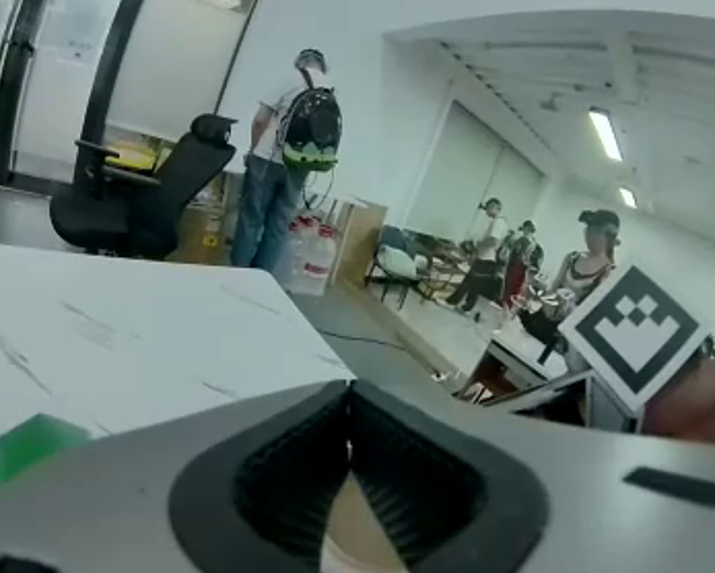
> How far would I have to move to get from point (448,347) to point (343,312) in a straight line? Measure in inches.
48.9
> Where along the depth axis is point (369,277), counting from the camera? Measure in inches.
145.2
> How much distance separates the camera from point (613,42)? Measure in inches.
48.3
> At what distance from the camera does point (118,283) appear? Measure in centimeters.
42.1
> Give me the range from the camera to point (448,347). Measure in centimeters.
302.2
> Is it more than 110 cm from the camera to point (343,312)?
Yes
